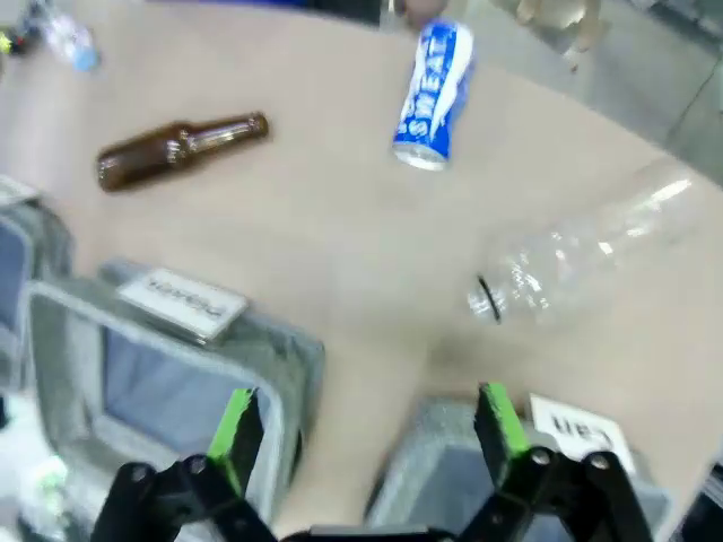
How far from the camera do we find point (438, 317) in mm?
369

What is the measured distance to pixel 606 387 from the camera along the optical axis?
0.347 m

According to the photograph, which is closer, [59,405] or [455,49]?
[455,49]

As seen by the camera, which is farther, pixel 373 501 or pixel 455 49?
pixel 373 501

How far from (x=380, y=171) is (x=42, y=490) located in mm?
854

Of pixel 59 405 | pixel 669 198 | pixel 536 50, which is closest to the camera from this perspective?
pixel 669 198

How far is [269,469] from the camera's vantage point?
0.294 meters

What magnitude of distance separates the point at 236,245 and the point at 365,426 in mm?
220

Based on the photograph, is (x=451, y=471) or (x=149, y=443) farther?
(x=149, y=443)

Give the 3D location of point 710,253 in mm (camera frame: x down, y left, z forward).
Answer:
(-27, -373, 322)

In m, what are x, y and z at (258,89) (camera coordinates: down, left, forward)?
(-0.196, 0.109, 0.382)

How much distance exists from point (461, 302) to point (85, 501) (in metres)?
0.831

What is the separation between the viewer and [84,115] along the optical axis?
41.6cm

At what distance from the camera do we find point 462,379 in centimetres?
36.8

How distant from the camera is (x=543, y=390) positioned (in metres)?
0.357

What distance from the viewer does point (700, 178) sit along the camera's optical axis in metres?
0.320

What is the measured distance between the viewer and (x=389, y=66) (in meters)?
0.363

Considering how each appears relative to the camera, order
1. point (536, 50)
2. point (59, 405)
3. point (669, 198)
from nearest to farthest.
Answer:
point (669, 198) → point (59, 405) → point (536, 50)

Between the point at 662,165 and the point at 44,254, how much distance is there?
0.695m

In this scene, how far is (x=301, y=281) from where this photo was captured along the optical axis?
0.385 meters

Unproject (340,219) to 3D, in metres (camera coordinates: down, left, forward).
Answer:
(-0.055, 0.021, 0.377)

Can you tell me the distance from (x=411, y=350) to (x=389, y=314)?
1.58 inches

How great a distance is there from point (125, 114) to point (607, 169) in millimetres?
537
